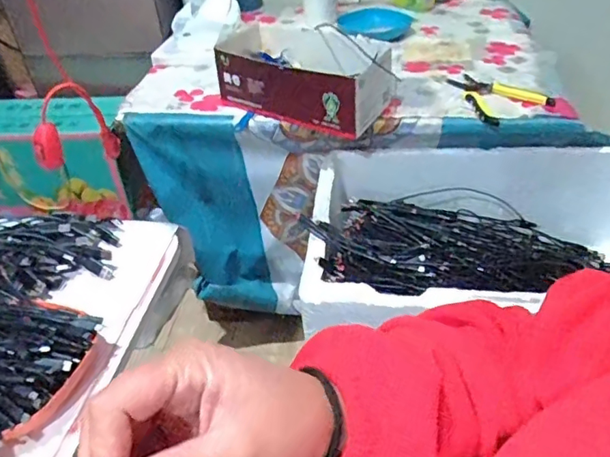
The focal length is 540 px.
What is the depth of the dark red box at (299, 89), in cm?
82.5
